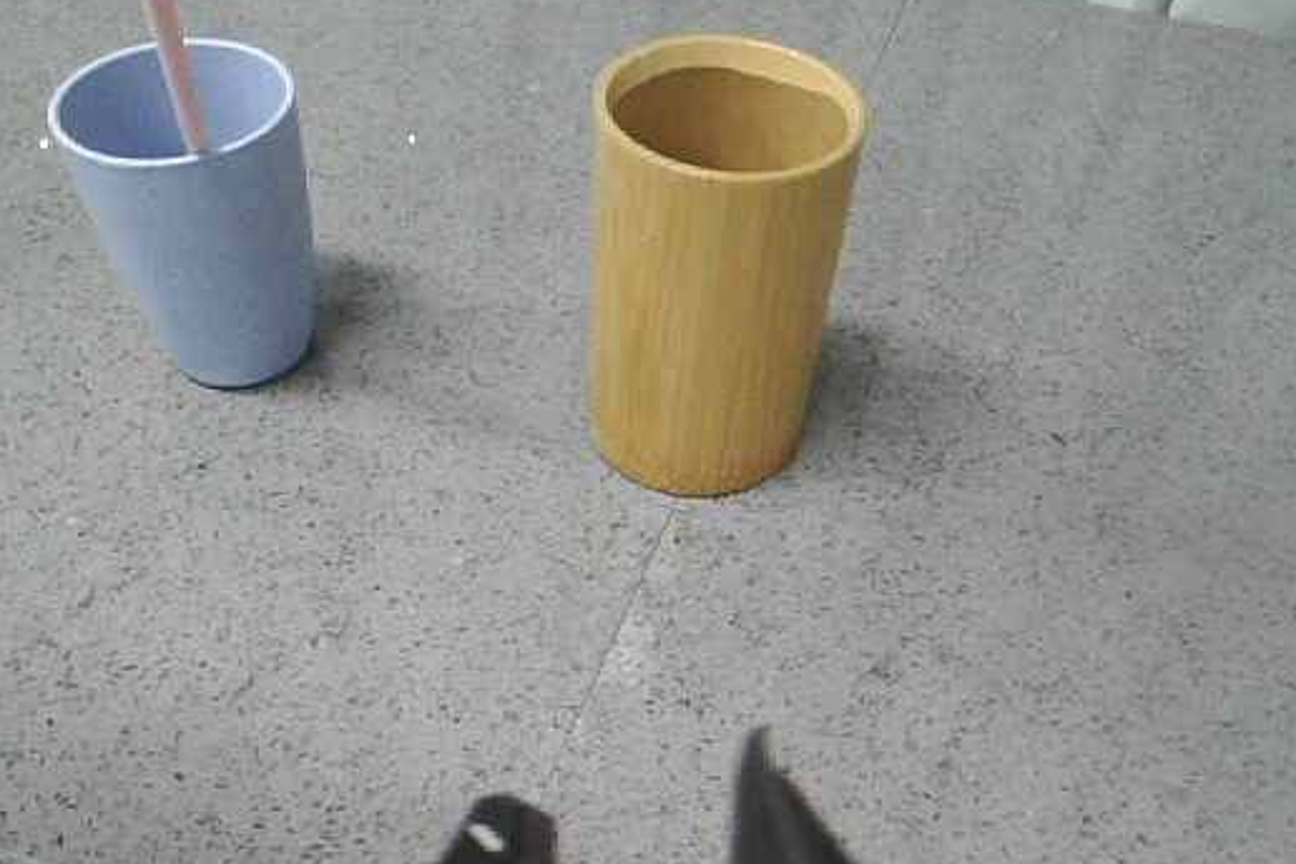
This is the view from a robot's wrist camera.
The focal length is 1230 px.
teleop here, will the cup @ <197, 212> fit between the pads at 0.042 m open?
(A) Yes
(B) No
(B)
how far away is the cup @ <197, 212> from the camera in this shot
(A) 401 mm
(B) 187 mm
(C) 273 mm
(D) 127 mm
(A)
